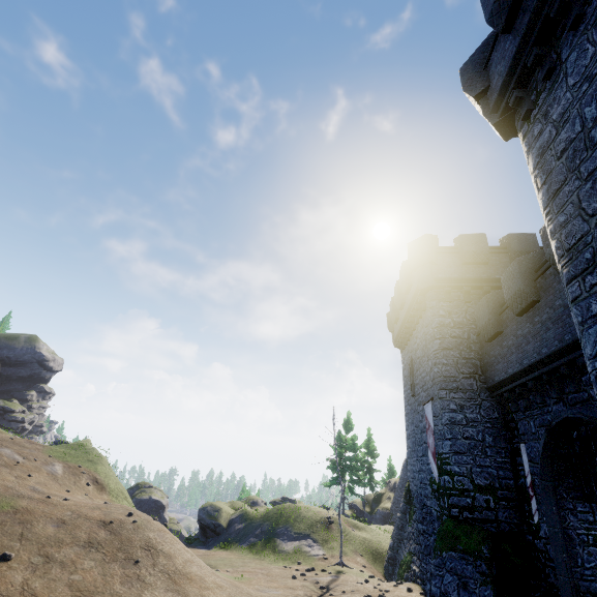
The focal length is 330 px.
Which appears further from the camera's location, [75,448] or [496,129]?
[75,448]

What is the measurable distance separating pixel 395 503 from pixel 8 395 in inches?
3147

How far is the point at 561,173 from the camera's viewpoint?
7486mm

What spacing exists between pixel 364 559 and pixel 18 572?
19.6 metres

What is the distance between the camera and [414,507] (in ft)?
64.9

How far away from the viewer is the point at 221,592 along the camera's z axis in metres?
12.0

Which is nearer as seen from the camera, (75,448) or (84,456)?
(84,456)

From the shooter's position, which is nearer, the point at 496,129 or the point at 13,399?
the point at 496,129

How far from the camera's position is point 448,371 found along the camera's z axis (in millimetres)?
16496

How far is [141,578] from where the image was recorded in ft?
35.2

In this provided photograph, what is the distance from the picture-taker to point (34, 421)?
229 ft

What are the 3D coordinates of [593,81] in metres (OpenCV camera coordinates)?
(5.76, -4.22, 6.64)

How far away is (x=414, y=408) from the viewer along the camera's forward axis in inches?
845

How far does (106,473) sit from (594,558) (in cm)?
2471

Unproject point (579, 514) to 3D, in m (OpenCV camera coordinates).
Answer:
(9.85, 7.59, 11.34)

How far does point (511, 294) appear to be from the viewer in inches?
507

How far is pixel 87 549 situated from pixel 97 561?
0.70 m

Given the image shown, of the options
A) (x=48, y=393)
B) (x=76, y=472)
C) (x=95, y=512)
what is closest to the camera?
(x=95, y=512)

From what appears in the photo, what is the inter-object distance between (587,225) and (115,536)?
17411 millimetres

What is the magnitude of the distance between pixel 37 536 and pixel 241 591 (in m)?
7.84

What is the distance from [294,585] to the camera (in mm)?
15050

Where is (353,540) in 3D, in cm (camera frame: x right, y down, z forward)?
(390, 1713, 2276)

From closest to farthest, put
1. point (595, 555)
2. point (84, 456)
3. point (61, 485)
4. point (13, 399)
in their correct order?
point (595, 555), point (61, 485), point (84, 456), point (13, 399)
